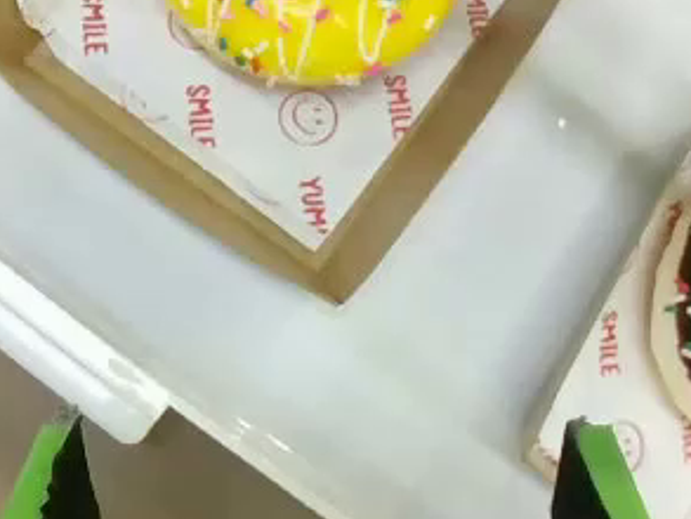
Question: Depth to point column 81, row 104, please. Answer in cm. Reply in plain English.
Answer: Point column 81, row 104 sits about 23.5 cm away.

Question: What depth would a depth sensor at the camera report for point column 152, row 230? Answer in cm. Reply in plain English.
Answer: About 24.2 cm from the camera.

Question: Farther one, point column 57, row 385 or point column 468, row 378? Reply in plain English.
Answer: Point column 468, row 378 is further away.

